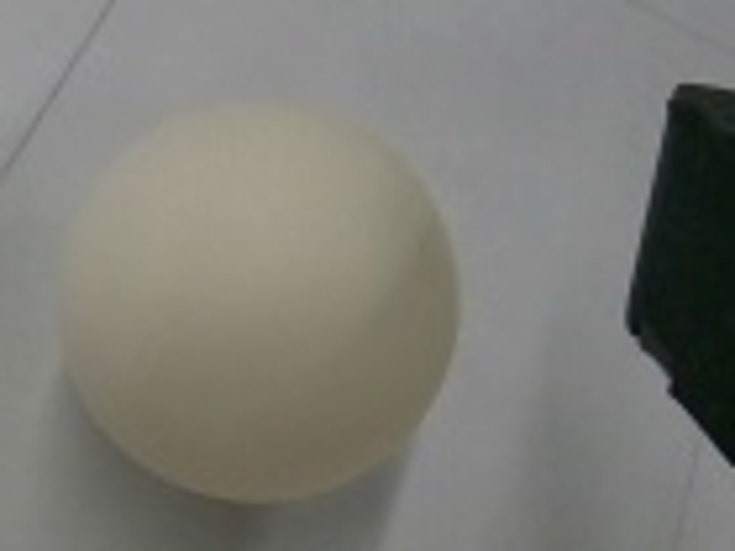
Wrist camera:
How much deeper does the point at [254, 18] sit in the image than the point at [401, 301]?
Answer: around 0.050 meters
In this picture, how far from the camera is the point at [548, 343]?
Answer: around 0.152 meters
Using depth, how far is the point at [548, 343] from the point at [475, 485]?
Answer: around 0.023 meters
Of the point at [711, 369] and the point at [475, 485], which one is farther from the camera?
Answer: the point at [475, 485]
